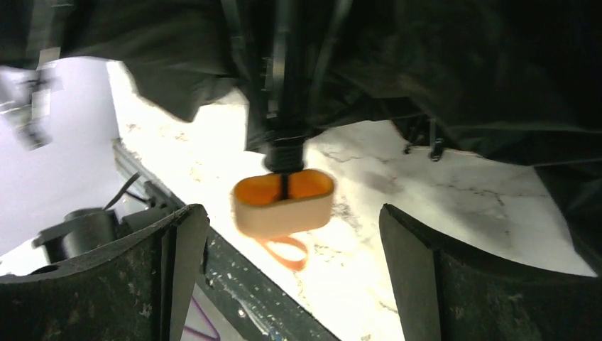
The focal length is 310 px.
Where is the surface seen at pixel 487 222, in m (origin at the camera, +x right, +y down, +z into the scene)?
(0.085, 0.023, 0.141)

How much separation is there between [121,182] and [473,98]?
0.738 metres

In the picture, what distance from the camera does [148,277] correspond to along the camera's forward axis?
0.307ft

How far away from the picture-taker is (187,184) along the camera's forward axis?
394 mm

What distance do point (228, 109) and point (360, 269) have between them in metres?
0.177

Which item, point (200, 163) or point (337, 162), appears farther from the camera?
point (200, 163)

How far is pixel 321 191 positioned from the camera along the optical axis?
5.89 inches

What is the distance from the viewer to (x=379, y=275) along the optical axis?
197 millimetres

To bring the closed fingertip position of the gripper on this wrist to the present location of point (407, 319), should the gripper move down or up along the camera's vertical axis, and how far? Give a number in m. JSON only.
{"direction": "down", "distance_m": 0.034}

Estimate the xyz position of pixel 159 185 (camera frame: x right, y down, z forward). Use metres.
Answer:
(-0.225, 0.021, 0.482)

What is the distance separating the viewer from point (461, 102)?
8.4cm

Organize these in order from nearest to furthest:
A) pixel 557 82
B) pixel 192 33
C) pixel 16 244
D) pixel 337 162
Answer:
pixel 557 82
pixel 192 33
pixel 337 162
pixel 16 244

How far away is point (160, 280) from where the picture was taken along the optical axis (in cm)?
10.2

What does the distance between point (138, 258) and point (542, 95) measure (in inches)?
4.45

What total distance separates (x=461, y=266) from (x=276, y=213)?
0.275 ft

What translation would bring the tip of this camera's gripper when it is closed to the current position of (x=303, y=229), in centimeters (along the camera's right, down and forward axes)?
(0.6, 0.9, 0.2)

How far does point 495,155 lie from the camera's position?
9.7 cm

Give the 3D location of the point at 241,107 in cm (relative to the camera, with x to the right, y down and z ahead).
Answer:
(-5.2, -5.5, 26.2)

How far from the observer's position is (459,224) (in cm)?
15.1

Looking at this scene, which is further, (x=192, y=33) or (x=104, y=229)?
(x=104, y=229)

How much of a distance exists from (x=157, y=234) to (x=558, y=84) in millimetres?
118

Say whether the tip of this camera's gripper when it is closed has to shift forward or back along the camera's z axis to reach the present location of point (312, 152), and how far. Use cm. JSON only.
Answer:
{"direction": "forward", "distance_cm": 6.5}

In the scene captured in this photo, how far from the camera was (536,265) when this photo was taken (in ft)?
0.430

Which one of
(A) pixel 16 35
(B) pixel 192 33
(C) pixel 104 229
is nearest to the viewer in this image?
(A) pixel 16 35

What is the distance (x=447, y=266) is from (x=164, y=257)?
3.46 inches

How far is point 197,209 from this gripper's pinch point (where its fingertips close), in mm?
43

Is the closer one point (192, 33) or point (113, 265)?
point (113, 265)
